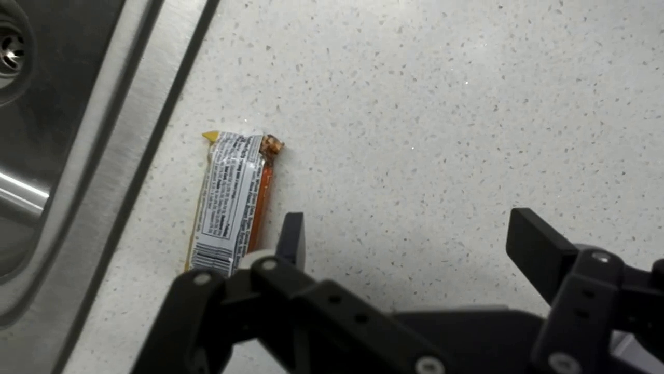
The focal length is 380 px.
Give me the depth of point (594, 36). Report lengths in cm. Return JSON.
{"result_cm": 24.3}
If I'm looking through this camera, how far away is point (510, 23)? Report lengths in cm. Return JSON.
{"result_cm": 23.9}
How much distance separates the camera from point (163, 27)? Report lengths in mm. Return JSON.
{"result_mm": 231}
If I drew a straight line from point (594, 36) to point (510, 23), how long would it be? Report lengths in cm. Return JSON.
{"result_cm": 5.5}
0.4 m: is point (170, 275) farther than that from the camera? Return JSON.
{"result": false}
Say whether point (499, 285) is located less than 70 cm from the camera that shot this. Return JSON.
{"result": true}
